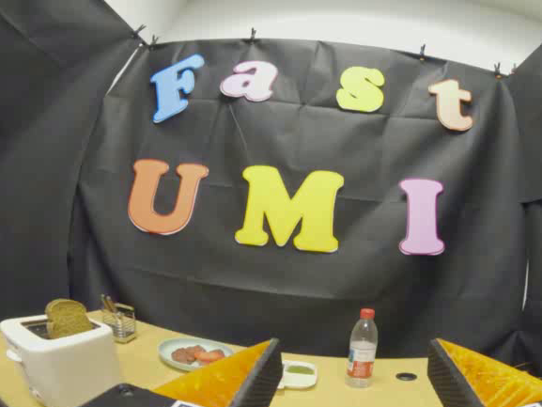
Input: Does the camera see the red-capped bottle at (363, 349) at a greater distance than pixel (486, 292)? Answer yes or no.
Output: no
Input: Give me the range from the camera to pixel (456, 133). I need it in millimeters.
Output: 985 millimeters
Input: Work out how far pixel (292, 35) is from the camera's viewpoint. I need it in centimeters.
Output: 122.4 centimeters
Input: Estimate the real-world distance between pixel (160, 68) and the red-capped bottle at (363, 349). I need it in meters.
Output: 1.489 meters
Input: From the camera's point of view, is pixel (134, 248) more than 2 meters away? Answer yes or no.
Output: no
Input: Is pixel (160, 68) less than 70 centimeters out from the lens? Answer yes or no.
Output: no
